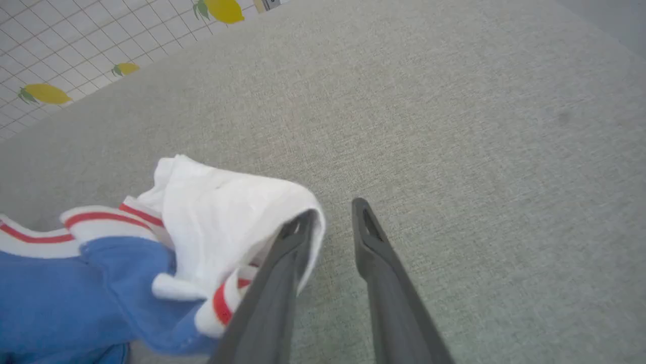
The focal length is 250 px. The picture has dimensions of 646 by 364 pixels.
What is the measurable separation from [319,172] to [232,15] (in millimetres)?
737

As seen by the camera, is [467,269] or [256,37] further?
[256,37]

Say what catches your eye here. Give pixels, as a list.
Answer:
- white sleeve [217, 201]

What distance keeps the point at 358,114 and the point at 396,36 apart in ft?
0.280

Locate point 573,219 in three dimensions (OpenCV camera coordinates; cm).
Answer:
(11.2, 1.8, 10.7)

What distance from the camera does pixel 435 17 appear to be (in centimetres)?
19.8

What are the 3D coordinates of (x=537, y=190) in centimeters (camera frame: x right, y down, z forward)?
(10.3, 0.5, 11.6)

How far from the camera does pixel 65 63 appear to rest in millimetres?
652

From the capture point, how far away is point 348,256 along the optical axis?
0.121 m

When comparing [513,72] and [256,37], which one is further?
[256,37]

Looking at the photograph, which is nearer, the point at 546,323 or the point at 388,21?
the point at 546,323

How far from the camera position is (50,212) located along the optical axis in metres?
0.187

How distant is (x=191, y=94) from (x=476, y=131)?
222 millimetres

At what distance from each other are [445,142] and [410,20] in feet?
0.416

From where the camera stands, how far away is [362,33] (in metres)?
0.207

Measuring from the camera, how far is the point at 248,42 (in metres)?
0.245

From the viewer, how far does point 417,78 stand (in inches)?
6.60

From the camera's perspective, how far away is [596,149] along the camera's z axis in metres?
0.119
